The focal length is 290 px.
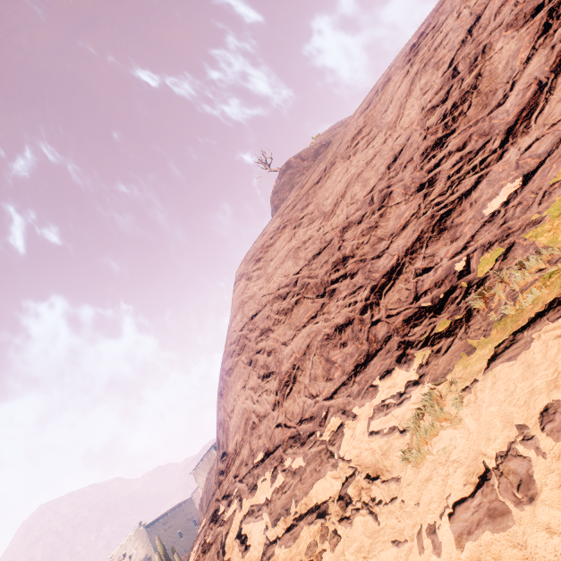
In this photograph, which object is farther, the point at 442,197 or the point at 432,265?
the point at 442,197

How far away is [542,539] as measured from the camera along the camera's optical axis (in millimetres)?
1193

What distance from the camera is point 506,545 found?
1293 mm

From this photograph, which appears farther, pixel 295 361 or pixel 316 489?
pixel 295 361

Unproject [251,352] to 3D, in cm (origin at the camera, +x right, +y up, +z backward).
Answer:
(-83, -209, -841)

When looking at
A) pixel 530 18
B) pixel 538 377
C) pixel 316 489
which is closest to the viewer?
pixel 538 377

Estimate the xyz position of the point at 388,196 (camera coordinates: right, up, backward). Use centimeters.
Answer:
(247, 192, -651)

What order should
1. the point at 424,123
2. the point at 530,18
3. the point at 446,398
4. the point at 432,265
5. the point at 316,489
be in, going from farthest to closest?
the point at 424,123 → the point at 530,18 → the point at 432,265 → the point at 316,489 → the point at 446,398

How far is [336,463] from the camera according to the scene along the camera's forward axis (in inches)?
135

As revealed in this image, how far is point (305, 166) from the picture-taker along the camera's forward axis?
25.0 metres

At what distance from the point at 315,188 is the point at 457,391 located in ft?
32.6

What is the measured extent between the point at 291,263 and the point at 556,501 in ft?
27.5

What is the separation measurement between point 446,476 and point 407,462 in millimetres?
461

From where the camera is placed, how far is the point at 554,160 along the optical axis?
302 cm

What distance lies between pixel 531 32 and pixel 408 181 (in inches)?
106

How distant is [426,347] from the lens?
3298mm

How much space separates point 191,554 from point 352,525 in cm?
593

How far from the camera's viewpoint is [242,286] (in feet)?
40.4

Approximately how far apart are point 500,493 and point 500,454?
0.67ft

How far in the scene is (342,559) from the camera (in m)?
2.18

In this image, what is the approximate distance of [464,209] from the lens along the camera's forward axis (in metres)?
4.12

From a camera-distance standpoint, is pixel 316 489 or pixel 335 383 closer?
pixel 316 489

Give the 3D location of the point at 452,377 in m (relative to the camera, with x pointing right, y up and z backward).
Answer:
(1.48, -0.83, -2.46)
